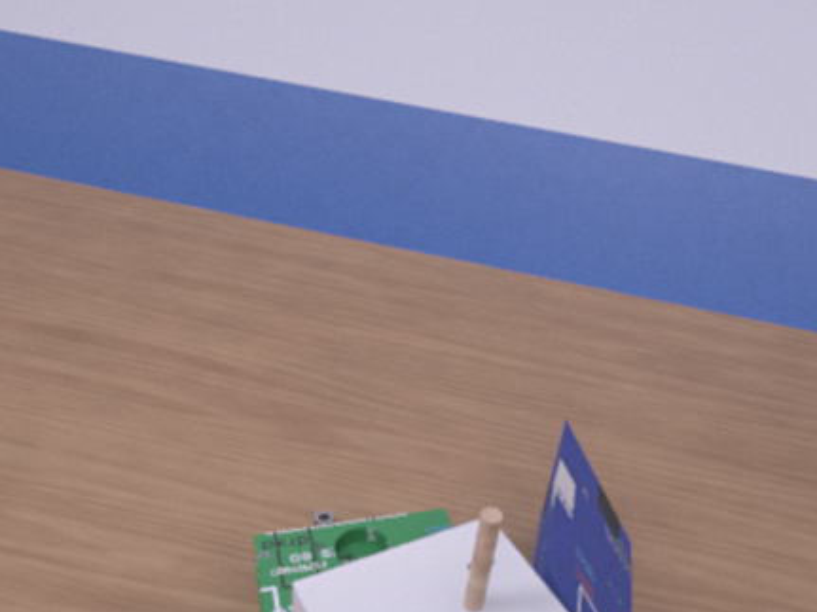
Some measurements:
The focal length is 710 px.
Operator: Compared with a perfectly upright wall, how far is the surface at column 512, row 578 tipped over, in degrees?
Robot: about 90°
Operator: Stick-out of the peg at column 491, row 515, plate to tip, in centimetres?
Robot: about 4.5 centimeters
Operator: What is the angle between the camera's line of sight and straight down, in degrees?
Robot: about 63°
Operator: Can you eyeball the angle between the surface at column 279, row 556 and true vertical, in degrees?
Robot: about 90°
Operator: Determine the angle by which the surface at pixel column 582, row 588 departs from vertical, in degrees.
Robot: about 36°
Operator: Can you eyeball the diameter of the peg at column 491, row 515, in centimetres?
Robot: about 0.8 centimeters
